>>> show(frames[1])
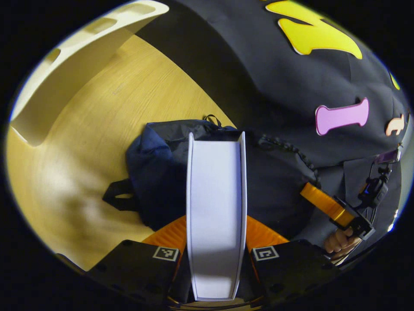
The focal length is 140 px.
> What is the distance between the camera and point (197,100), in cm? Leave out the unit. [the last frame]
40.8
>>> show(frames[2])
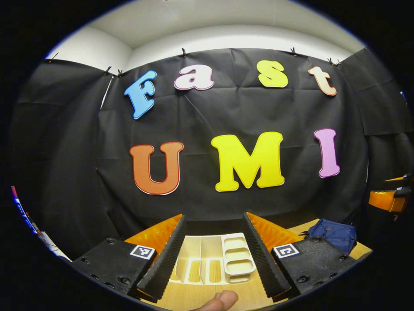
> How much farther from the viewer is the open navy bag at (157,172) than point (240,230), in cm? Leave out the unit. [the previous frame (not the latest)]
16.4
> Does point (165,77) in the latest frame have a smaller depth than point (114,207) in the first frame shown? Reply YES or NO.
NO
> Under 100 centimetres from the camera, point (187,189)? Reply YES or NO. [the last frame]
YES
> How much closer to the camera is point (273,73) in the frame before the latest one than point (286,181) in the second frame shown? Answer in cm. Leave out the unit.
26.8
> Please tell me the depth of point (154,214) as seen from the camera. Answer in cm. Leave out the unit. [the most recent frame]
61.0
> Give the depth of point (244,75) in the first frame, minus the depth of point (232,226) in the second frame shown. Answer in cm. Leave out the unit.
-25.7
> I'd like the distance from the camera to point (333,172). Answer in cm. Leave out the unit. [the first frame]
43.9
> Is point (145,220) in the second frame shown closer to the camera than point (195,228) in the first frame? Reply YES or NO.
NO
